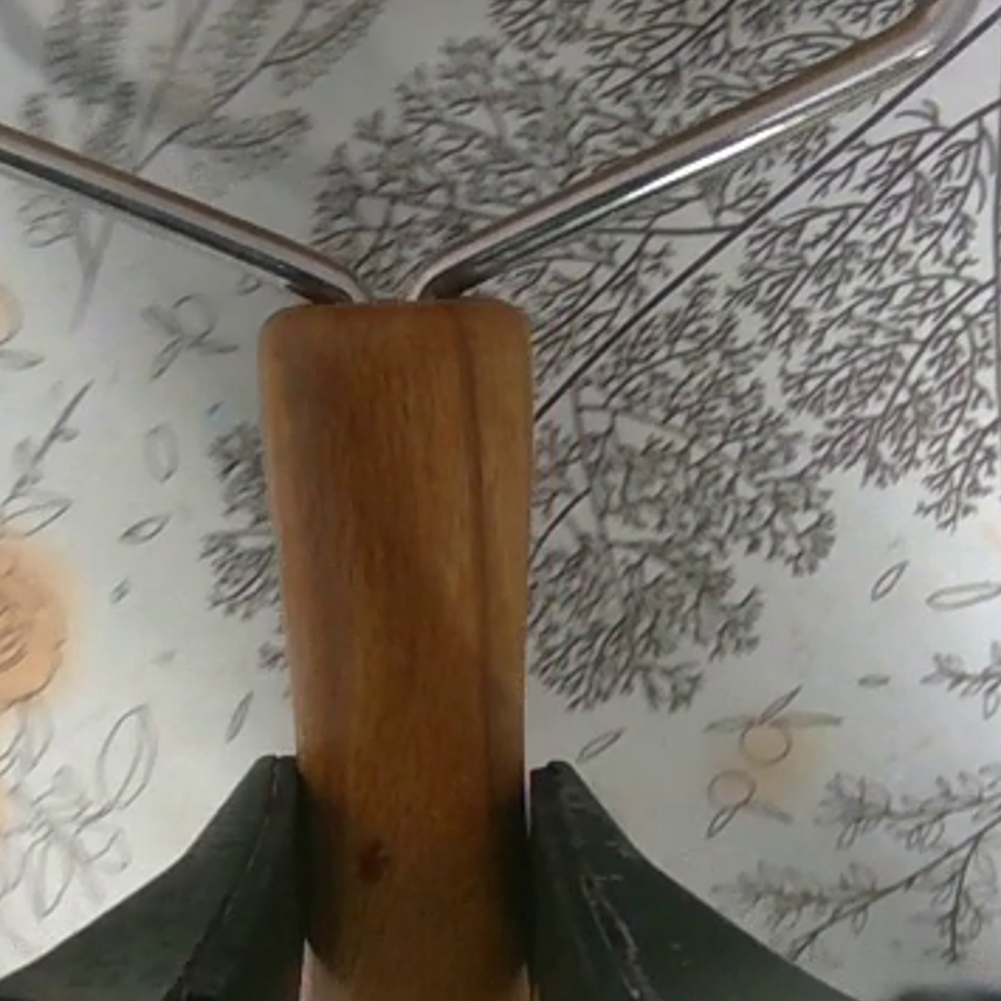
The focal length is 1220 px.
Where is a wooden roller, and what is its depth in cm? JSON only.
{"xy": [393, 376], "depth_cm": 11.5}
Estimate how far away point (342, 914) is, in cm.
13.3
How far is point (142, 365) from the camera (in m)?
0.167
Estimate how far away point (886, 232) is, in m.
0.140
